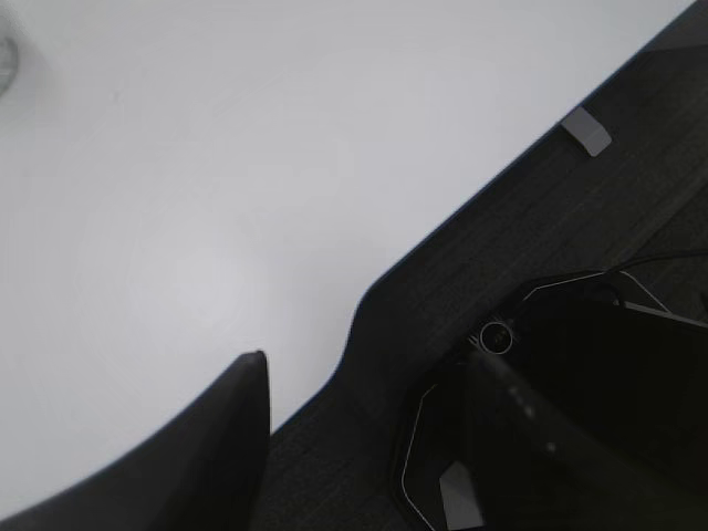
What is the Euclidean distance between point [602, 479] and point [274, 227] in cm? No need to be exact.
Approx. 26 cm
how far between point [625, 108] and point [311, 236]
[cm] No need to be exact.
Approx. 96 cm
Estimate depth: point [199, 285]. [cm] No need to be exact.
Approx. 30 cm
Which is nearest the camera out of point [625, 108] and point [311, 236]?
Point [311, 236]
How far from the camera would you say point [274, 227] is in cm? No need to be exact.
Approx. 31 cm
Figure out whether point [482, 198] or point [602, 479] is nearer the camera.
Point [602, 479]
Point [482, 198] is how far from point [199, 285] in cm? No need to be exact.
Approx. 79 cm
